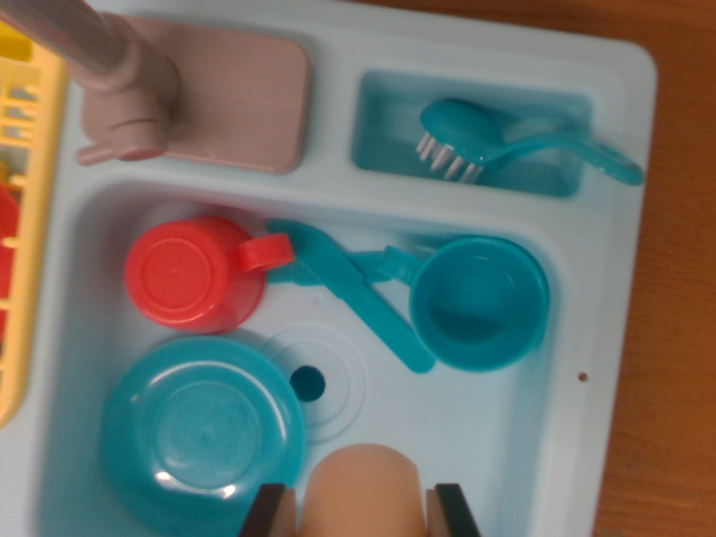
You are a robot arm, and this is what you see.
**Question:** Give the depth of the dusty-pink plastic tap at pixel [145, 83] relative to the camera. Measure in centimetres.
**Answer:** 22.8 centimetres

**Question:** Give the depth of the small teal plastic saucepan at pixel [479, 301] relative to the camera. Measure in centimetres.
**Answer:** 32.9 centimetres

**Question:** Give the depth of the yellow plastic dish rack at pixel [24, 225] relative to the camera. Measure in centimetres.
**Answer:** 27.2 centimetres

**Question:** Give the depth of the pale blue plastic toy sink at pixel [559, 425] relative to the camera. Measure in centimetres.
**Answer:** 27.1 centimetres

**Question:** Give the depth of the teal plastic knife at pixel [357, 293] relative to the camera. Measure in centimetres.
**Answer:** 32.9 centimetres

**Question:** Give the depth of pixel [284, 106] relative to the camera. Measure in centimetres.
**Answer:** 25.8 centimetres

